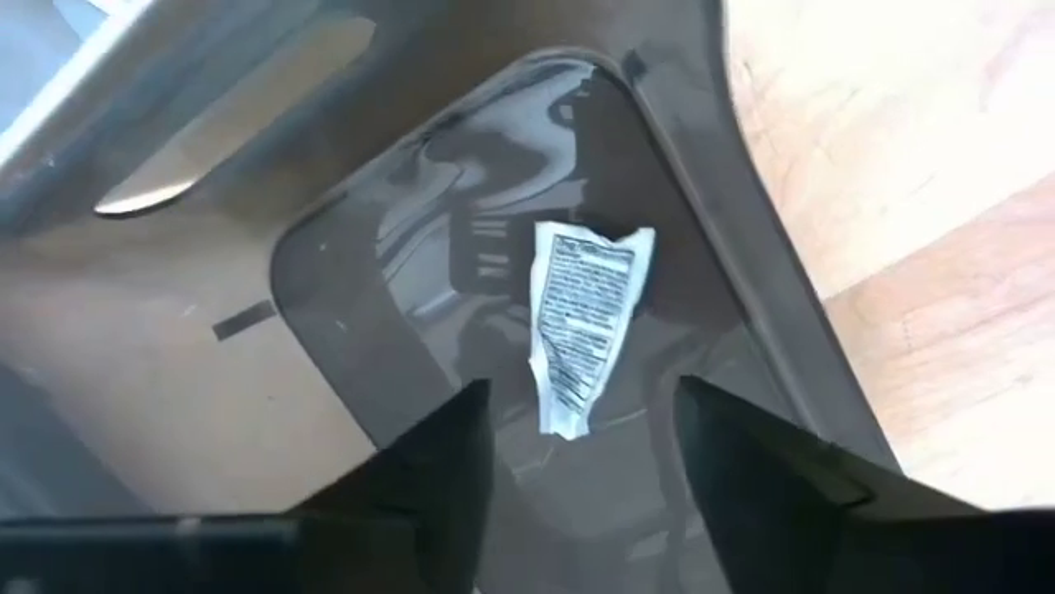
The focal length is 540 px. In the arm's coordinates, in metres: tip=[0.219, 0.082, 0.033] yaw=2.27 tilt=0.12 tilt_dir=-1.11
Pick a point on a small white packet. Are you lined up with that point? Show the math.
Small white packet: pixel (587, 269)
Where the gripper would land: (586, 332)
Offset right in the image ≈ -0.001 m
Offset up in the image ≈ 0.016 m
Image right, in the arm's axes = (cos(yaw), sin(yaw)) = (cos(2.27), sin(2.27)) = (-0.644, 0.765)
Image up, in the arm's axes = (-sin(yaw), cos(yaw)) = (-0.765, -0.644)
Move = offset right · image right + offset up · image up = -0.001 · (-0.644, 0.765) + 0.016 · (-0.765, -0.644) = (-0.012, -0.011) m
Goal = tip + move = (0.219, 0.082) + (-0.012, -0.011) = (0.207, 0.071) m
Distance to move = √((-0.012)² + (-0.011)²) = 0.016 m
Lined up (within 0.02 m)? 0.016 < 0.02, so yes
